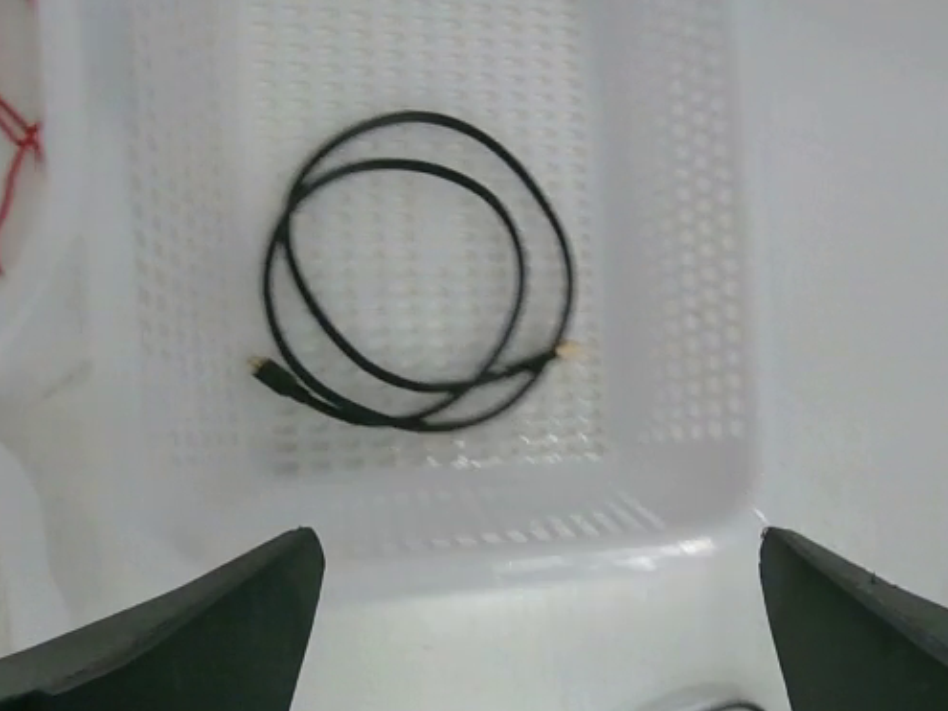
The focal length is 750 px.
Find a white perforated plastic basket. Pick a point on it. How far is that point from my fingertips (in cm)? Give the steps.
Where the fingertips would meet: at (537, 547), depth ≈ 14.9 cm
White perforated plastic basket: at (604, 85), depth ≈ 40.1 cm
Forward = object depth − fingertip depth = 40.1 − 14.9 = 25.2 cm
Right of the fingertips ≈ 3.3 cm
Down from the fingertips ≈ -21.8 cm
Distance = √(forward² + right² + down²) = √(25.2² + 3.3² + (-21.8)²) = 33.5 cm
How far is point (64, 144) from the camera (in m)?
0.227
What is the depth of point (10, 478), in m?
0.254
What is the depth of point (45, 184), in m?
0.224
